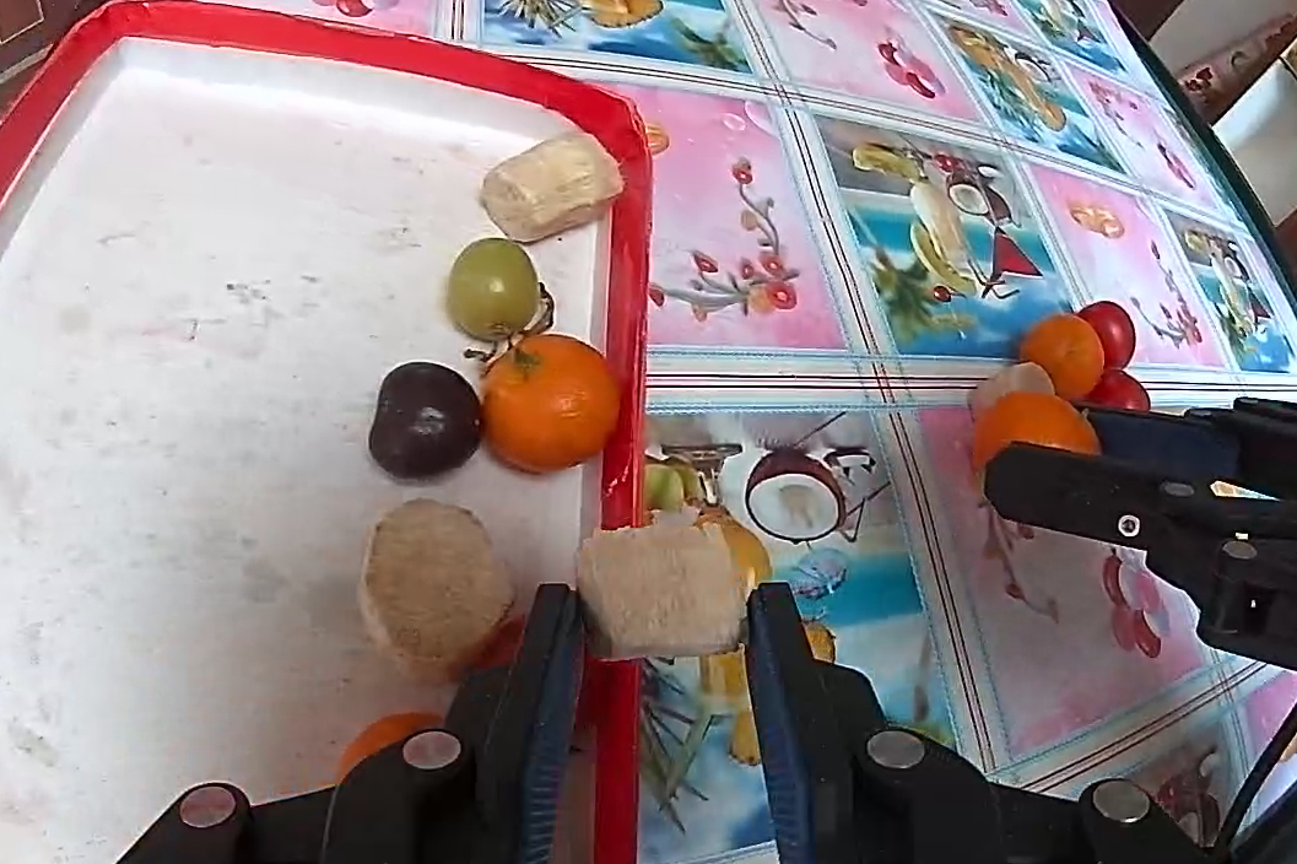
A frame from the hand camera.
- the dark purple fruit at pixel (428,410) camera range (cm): 17
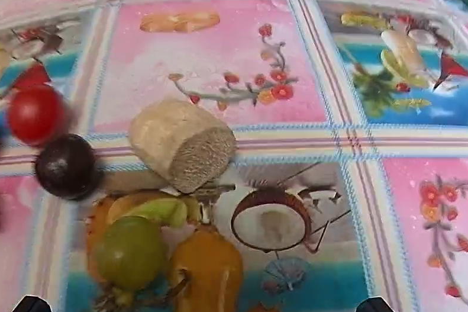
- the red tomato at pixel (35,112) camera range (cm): 16
